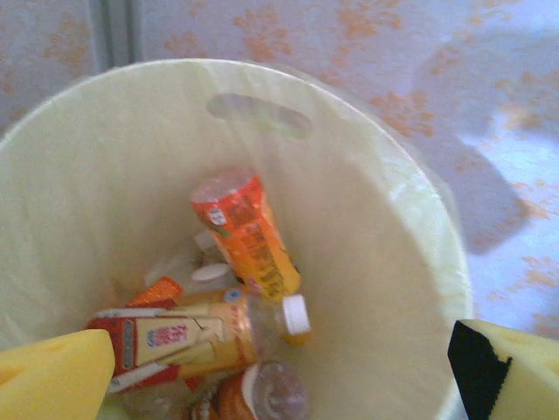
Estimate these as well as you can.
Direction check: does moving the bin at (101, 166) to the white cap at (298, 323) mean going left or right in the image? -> right
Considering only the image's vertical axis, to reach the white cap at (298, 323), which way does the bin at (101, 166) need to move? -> down
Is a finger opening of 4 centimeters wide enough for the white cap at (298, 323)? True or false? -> true
